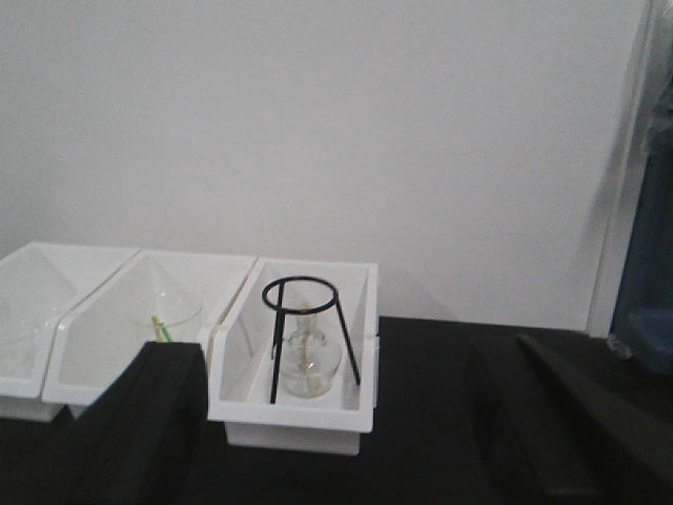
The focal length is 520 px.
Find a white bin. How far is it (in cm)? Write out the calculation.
Location: (326, 423)
Edges: (213, 351), (377, 360)
Span in the image = √((377 - 213)² + (360 - 351)²) = 164 px
Physical span ≈ 15.5 cm
Depth = focal length × physical span / span in the image = 520 × 15.5 / 164 = 49.1 cm
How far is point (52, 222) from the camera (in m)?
0.761
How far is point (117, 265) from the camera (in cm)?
64.9
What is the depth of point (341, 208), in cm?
70.4
